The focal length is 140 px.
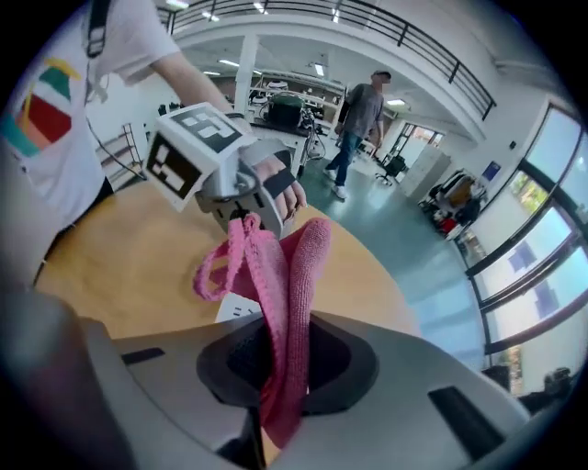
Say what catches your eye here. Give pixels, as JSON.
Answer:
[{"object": "pink cloth", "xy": [297, 267]}]

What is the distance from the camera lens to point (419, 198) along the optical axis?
3094 millimetres
